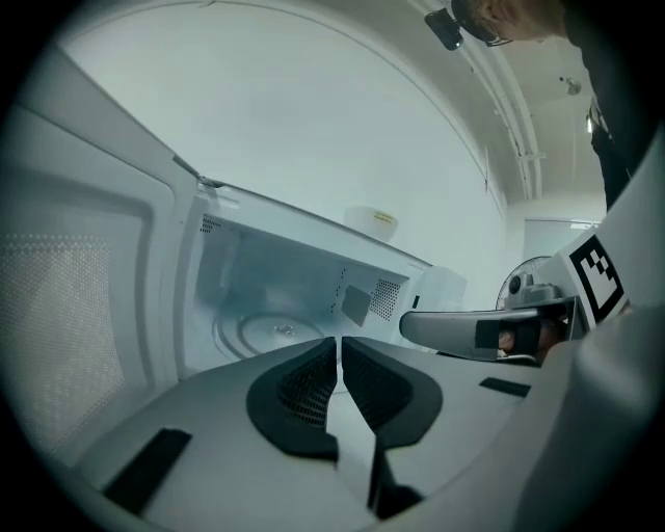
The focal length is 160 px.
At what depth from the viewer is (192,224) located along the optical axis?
0.123 metres

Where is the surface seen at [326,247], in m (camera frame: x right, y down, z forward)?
(-0.009, -0.018, 0.176)

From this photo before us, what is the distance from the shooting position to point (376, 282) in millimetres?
296

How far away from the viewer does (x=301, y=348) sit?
88mm

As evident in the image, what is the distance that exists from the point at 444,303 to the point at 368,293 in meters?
0.143

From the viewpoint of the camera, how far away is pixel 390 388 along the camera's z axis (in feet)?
0.209

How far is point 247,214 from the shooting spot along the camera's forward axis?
139 mm

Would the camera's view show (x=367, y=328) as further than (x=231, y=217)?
Yes

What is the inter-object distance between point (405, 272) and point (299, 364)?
0.664 feet

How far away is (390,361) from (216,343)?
0.250 metres

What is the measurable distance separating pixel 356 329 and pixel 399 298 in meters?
0.128

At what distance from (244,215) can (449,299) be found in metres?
0.314

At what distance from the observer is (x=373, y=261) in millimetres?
203

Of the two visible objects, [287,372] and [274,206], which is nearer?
[287,372]

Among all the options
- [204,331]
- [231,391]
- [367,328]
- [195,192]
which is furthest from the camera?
[367,328]

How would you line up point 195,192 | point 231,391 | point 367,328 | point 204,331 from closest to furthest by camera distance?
1. point 231,391
2. point 195,192
3. point 204,331
4. point 367,328

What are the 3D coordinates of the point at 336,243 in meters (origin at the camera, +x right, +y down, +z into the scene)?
(0.002, -0.023, 0.180)

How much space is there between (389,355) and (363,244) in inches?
5.48

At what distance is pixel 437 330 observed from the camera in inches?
4.34

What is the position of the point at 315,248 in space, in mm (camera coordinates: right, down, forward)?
(-22, -17, 178)

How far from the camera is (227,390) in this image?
0.047 metres

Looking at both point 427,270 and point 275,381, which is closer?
point 275,381

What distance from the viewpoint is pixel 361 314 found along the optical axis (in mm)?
318
